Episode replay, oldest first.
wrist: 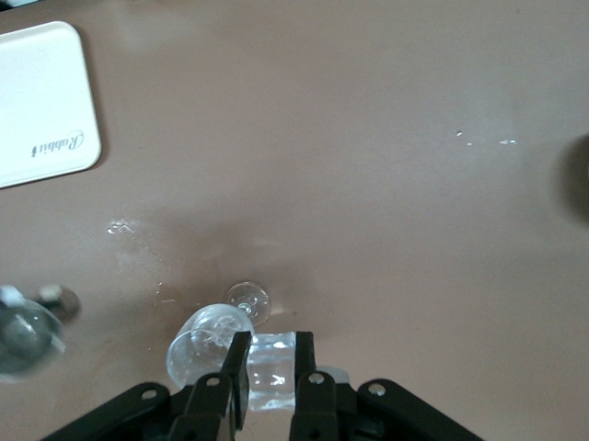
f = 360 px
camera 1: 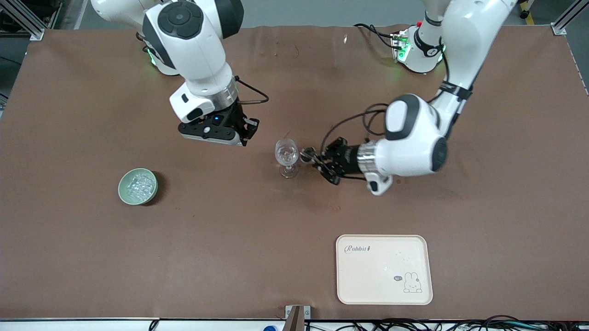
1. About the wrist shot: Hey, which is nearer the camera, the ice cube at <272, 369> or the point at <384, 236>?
the ice cube at <272, 369>
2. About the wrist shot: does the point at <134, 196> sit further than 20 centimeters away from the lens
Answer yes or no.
yes
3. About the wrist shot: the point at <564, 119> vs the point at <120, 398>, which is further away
the point at <564, 119>
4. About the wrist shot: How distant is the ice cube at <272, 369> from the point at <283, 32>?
48 centimeters
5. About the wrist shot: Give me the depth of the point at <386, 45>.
48 centimeters
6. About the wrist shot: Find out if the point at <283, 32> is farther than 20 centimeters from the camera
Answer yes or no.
yes
